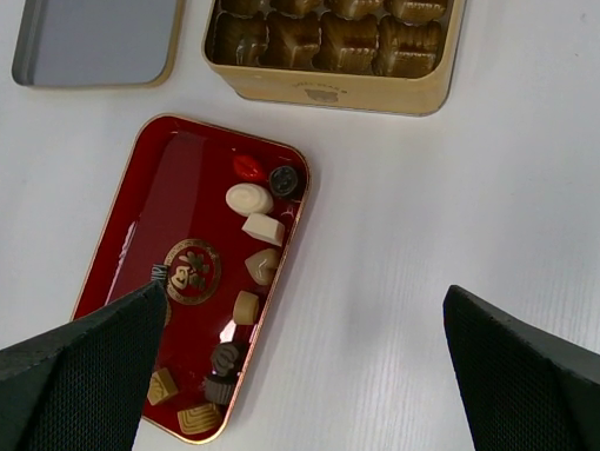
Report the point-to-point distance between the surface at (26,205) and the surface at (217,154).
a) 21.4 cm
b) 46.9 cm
a) 21.4 cm
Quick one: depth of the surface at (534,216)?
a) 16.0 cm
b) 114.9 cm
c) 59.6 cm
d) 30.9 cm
d) 30.9 cm
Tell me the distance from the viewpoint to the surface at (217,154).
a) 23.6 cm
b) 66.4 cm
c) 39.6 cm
c) 39.6 cm
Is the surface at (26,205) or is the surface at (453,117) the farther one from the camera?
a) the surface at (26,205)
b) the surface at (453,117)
a) the surface at (26,205)
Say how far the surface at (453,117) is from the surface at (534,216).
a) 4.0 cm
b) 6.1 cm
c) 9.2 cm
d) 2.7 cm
c) 9.2 cm
